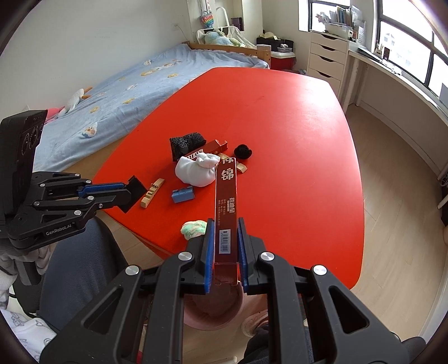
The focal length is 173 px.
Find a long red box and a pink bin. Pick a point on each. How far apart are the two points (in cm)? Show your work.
Long red box: pixel (226, 207), depth ≈ 11.6 cm
Pink bin: pixel (216, 311), depth ≈ 47.6 cm
Gap across the image ≈ 43.6 cm
Depth gap = 47.6 - 11.6 = 36.0 cm
Straight-line distance = √(gap across the image² + depth gap²) = √(43.6² + 36.0²) = 56.5 cm
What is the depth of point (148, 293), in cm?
6.1
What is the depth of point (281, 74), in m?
0.56
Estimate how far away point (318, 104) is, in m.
0.40
